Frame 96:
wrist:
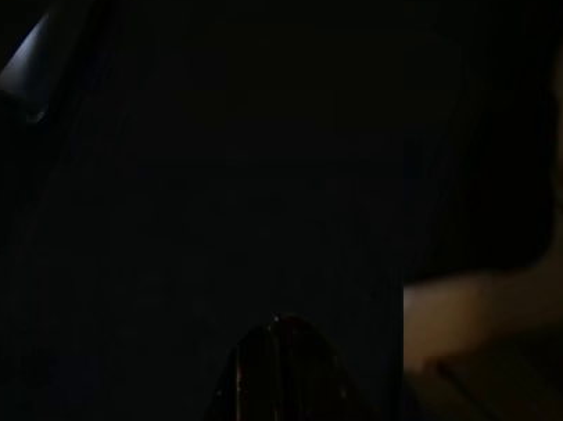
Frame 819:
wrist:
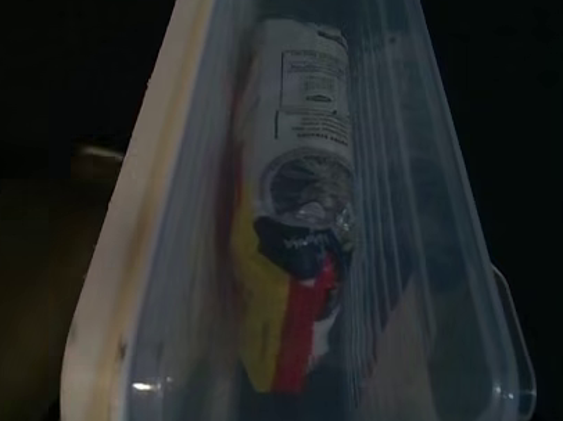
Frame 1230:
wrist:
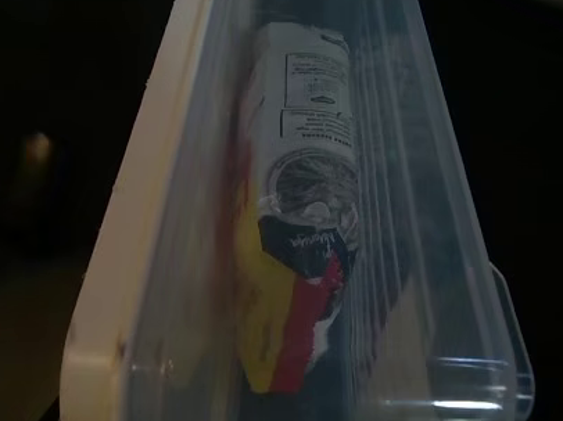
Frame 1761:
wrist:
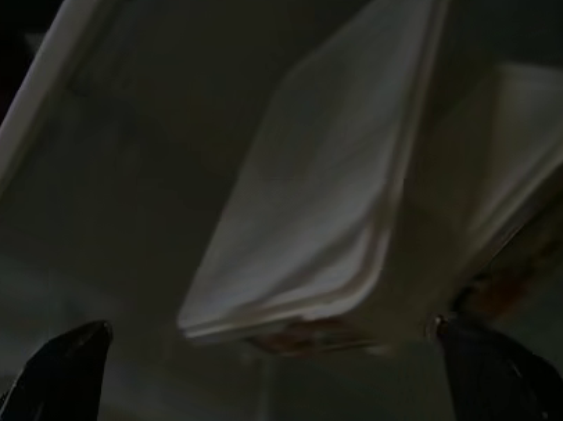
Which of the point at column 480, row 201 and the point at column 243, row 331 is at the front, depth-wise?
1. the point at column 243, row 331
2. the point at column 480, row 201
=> 2
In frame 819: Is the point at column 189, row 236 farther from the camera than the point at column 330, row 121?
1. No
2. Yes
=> 1
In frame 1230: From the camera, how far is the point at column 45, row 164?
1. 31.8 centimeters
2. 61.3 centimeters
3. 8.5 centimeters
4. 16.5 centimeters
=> 2
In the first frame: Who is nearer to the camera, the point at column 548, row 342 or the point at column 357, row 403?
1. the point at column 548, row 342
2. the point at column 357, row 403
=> 2
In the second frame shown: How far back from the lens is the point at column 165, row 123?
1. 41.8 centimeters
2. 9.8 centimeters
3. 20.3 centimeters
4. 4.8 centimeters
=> 2
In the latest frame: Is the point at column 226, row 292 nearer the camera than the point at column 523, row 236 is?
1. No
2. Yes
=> 1
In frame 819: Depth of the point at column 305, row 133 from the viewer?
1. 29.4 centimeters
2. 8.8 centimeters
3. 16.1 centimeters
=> 3
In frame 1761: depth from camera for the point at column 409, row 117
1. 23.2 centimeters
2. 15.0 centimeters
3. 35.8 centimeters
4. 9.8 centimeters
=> 1
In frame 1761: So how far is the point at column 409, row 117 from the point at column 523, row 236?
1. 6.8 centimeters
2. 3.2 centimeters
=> 1
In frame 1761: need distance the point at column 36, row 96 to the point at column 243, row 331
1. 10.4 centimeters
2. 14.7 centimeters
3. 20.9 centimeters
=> 2
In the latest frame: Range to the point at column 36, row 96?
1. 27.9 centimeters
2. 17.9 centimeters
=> 2
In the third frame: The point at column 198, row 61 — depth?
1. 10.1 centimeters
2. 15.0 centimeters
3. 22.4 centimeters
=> 1
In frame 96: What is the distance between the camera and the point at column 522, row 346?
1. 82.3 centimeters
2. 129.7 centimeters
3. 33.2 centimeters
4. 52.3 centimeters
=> 1
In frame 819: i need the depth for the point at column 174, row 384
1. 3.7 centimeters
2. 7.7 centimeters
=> 2
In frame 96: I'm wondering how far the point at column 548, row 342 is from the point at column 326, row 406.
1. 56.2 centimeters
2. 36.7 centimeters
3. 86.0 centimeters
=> 3
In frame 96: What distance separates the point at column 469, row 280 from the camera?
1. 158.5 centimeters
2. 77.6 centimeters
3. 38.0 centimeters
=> 2
